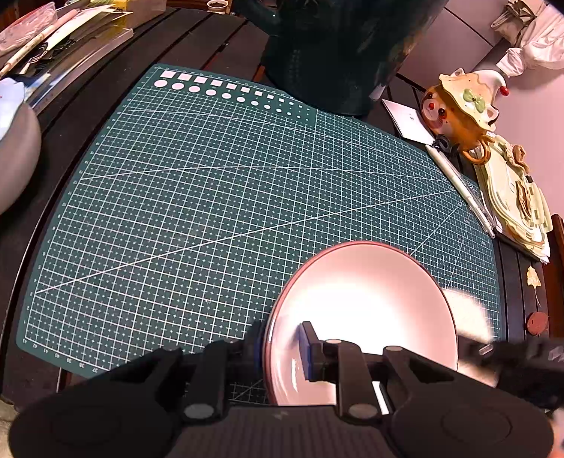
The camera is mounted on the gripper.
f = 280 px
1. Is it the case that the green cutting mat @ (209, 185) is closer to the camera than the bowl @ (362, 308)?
nope
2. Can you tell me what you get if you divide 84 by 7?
84 divided by 7 is 12.
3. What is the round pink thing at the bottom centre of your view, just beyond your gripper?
A pale pink dish with a darker rim
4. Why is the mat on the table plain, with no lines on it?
It isn't plain; the mat is covered in a grid of light lines.
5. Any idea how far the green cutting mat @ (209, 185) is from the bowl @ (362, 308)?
135 mm
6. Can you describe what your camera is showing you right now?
I'm looking down at a dark slatted table with a green gridded cutting mat on it, and a pale pink round dish with a darker rim sits near my black gripper. Around the mat are a dark container at the top, a small orange ornament and some folded cloths on the right, and part of a grey rounded object on the left.
